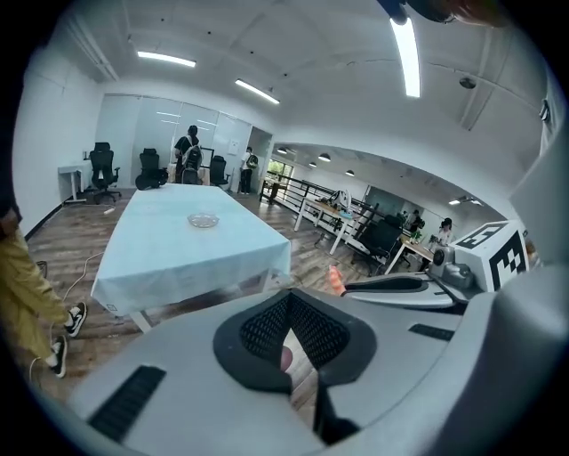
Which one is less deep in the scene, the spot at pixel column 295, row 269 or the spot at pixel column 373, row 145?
The spot at pixel column 295, row 269.
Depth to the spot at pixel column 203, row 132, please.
290 cm.
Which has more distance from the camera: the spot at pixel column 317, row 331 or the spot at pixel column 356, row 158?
The spot at pixel column 356, row 158.
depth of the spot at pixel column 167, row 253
37 cm.
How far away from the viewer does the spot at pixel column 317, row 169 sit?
495 cm.
